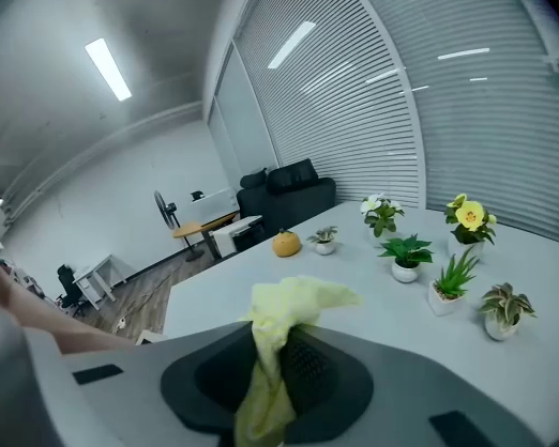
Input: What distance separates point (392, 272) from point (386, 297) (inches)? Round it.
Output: around 3 inches
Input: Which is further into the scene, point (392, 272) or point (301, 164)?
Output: point (301, 164)
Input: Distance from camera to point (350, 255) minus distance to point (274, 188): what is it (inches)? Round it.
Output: around -26 inches
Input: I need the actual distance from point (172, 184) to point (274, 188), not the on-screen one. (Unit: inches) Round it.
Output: around 108 inches
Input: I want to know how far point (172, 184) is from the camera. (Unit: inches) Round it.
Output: around 112 inches
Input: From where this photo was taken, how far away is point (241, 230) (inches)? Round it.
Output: around 47 inches
